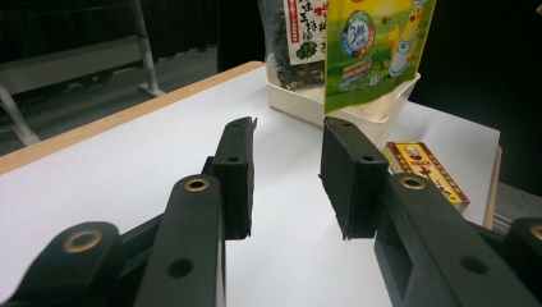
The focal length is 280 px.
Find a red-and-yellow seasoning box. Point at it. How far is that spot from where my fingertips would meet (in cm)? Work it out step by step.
Where the fingertips would meet: at (283, 141), depth ≈ 10.8 cm
Red-and-yellow seasoning box: at (409, 155), depth ≈ 39.4 cm
Forward = object depth - fingertip depth = 39.4 - 10.8 = 28.6 cm
Right of the fingertips ≈ 19.3 cm
Down from the fingertips ≈ 0.7 cm
Distance = √(forward² + right² + down²) = √(28.6² + 19.3² + 0.7²) = 34.5 cm
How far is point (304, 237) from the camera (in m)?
0.304
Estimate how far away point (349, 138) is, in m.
0.092
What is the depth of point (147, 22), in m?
2.185
